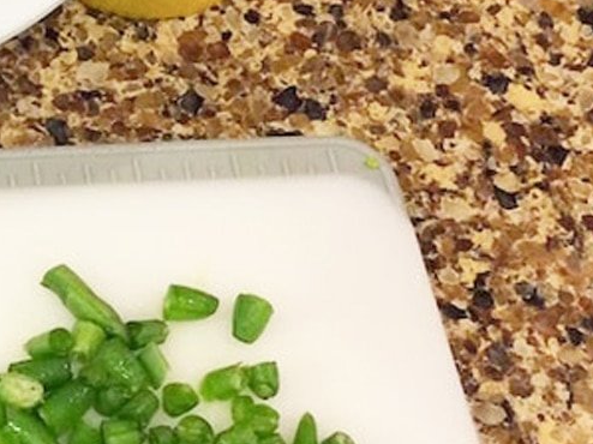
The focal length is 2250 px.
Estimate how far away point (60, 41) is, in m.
0.649
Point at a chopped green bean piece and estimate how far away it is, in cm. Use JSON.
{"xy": [82, 300], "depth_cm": 58.8}
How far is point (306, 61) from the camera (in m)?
0.655
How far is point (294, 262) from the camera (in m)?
0.613
